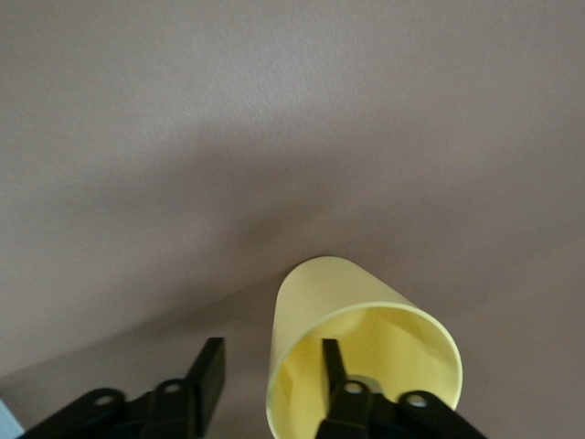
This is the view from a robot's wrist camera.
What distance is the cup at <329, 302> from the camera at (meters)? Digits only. 0.147
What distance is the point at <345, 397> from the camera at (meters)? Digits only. 0.111
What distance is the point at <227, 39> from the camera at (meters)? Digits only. 0.170
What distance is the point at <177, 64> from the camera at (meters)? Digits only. 0.171
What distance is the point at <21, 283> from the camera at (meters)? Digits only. 0.188
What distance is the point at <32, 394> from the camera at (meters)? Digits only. 0.206
